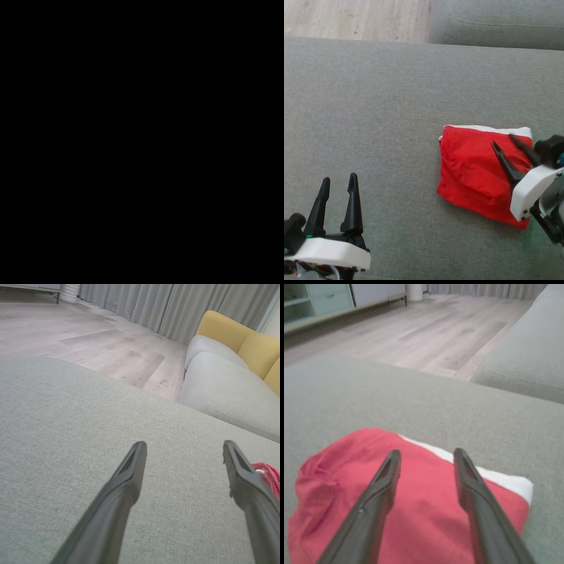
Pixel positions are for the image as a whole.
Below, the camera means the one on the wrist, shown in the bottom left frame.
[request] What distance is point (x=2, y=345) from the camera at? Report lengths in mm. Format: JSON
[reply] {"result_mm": 1299}
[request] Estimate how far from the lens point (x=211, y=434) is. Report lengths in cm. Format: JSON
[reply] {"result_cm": 36}
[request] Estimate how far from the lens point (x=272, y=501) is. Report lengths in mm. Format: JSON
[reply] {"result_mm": 60}
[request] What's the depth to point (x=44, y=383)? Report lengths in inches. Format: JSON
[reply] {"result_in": 15}
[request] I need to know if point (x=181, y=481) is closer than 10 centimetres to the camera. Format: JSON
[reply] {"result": false}
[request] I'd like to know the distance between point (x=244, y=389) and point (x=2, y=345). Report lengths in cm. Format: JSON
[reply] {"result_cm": 137}
